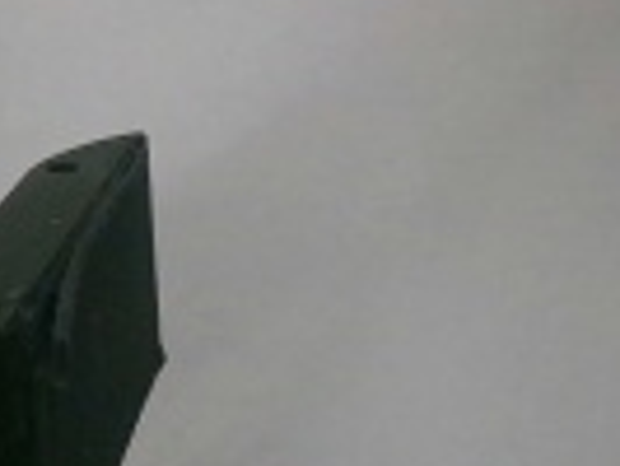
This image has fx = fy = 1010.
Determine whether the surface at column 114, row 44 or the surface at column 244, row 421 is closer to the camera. surface at column 244, row 421
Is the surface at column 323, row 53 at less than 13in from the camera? Yes.
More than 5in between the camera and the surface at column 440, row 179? Yes.
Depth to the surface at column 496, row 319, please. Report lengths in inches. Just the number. 7.7
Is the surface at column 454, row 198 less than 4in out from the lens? No.
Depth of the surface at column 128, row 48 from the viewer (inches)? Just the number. 7.8
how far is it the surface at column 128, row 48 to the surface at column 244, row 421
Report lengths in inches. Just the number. 3.0
